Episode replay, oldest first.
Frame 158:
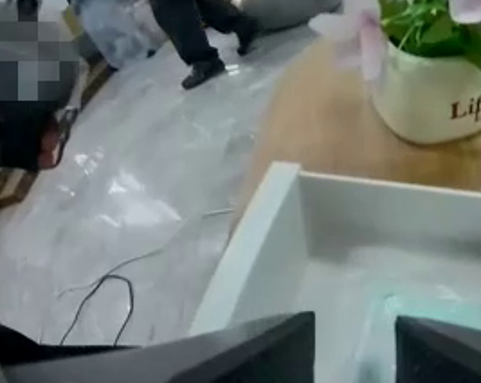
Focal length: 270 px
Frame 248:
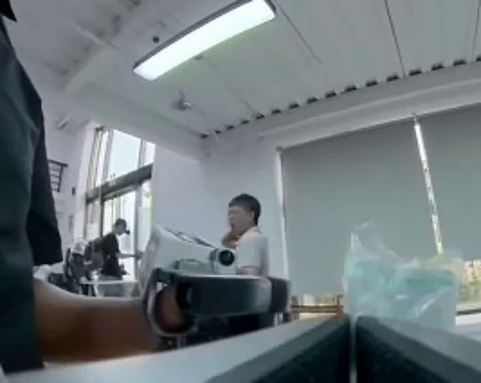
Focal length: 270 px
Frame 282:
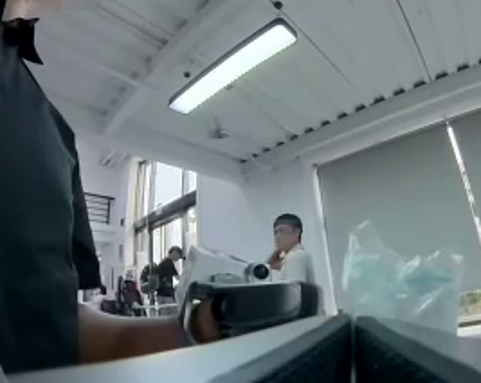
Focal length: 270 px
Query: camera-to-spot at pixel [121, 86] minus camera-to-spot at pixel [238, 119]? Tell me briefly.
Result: About -0.6 m.
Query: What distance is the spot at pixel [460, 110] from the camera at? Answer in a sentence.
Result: It's 2.1 m away.
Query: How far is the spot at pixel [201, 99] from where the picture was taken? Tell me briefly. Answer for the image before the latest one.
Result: 3.1 m, roughly.
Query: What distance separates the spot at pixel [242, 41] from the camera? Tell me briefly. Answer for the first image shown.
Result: Estimated at 1.7 m.
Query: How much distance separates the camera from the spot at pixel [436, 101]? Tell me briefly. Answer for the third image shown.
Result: 2.1 m from the camera.
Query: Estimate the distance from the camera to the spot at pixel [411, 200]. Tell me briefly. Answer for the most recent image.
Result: Looks like 2.4 m.
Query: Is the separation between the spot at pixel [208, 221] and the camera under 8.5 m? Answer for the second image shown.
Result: yep
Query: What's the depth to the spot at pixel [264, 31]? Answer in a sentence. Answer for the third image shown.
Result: That's 1.5 m.
